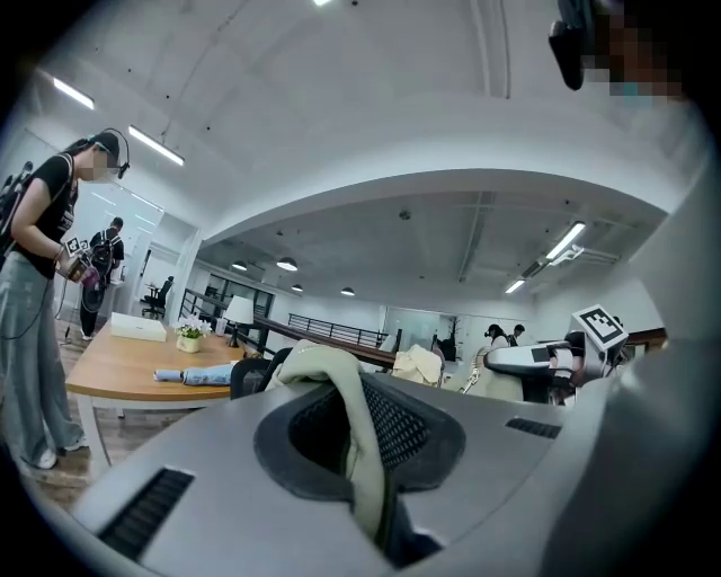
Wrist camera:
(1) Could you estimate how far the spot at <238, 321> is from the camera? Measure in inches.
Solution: 39.7 inches.
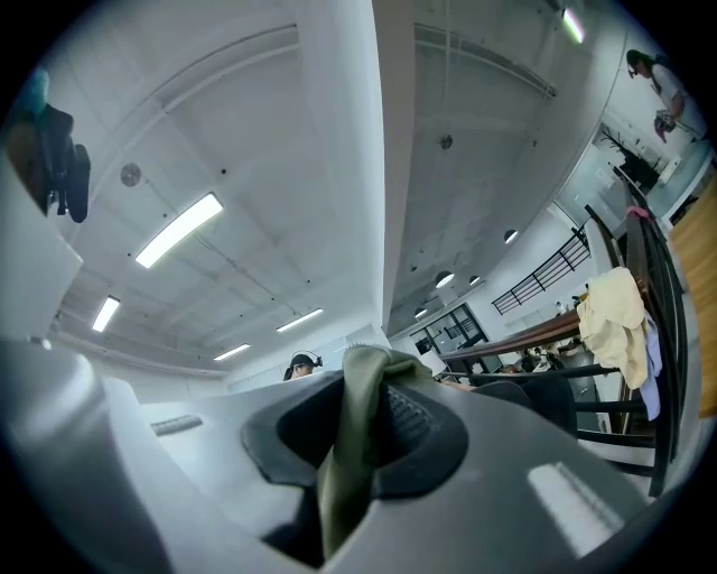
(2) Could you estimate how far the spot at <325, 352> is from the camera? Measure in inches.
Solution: 178.7 inches.
